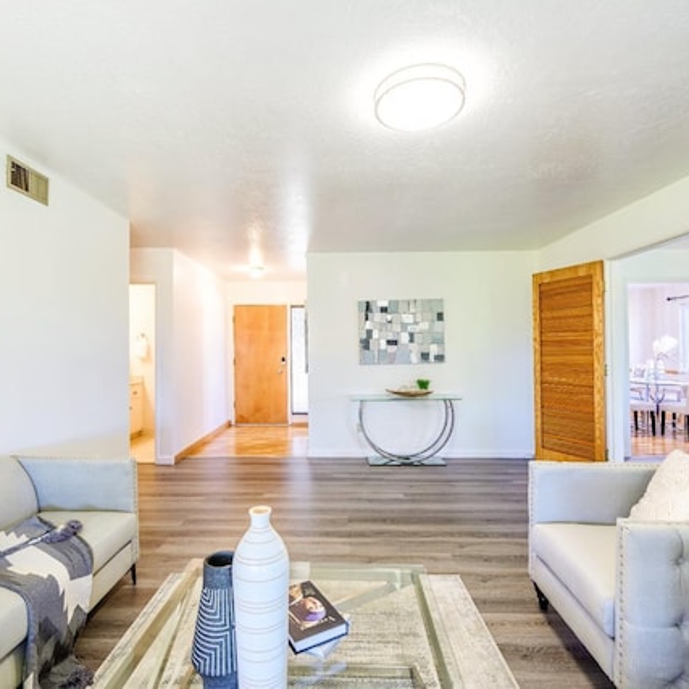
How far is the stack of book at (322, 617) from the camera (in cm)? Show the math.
Edge pixels: (305, 580), (305, 652)
Real span: about 22.5 cm
Apparent span = 652 - 580 = 72 px
Focal length: about 420 px
Distance = focal length * real span / apparent span = 420 * 22.5 / 72 = 131.2 cm
